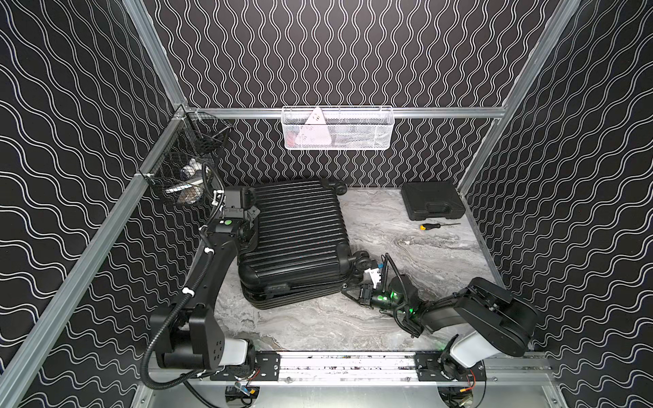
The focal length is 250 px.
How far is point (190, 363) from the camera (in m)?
0.43
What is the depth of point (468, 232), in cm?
107.5
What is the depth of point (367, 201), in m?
1.18
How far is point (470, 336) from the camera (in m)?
0.60
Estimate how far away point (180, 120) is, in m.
0.89
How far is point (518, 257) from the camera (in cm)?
88.3
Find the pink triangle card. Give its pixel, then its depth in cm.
(315, 131), 87.5 cm
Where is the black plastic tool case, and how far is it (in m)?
(438, 199), 1.098 m
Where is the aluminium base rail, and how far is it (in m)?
(386, 368), 0.771 m
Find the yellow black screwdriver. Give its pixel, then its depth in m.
(425, 226), 1.062 m
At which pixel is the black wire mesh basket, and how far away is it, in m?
(180, 170), 0.850 m
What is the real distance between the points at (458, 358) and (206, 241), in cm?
66.3
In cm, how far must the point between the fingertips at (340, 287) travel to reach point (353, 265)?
9.2
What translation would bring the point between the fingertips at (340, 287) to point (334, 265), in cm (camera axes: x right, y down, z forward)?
-2.3, -7.9, -5.4
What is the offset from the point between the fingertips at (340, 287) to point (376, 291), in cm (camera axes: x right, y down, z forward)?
10.3, -0.1, -5.5
